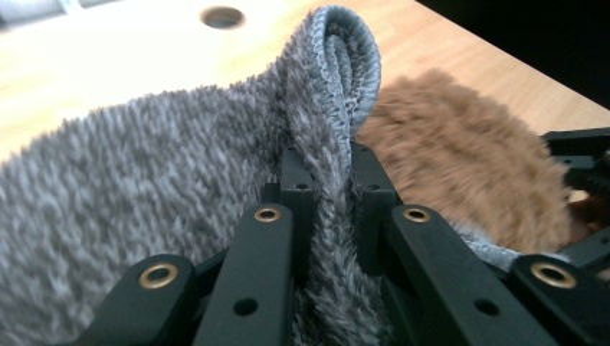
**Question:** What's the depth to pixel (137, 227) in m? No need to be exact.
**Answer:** 0.12 m.

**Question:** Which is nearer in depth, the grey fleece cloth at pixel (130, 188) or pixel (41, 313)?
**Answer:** Pixel (41, 313).

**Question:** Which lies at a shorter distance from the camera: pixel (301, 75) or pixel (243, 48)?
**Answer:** Pixel (301, 75).

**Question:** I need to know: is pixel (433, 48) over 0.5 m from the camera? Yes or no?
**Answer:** No.

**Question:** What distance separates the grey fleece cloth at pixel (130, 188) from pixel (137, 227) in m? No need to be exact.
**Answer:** 0.02 m.

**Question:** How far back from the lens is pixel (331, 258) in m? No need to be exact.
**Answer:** 0.08 m.

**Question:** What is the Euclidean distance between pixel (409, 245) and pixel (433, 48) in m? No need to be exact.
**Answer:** 0.37 m.

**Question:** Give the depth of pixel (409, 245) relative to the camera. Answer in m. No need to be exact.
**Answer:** 0.07 m.

